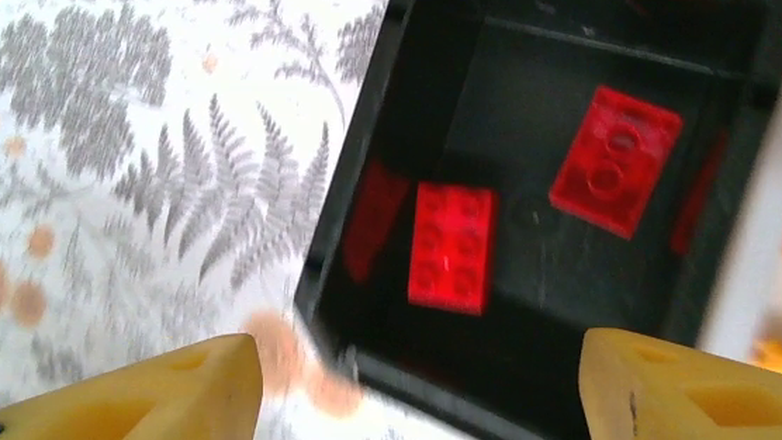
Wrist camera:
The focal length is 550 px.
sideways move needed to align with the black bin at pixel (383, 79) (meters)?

Left by 0.010 m.

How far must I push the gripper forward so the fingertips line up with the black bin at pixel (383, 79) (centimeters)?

10.7 cm.

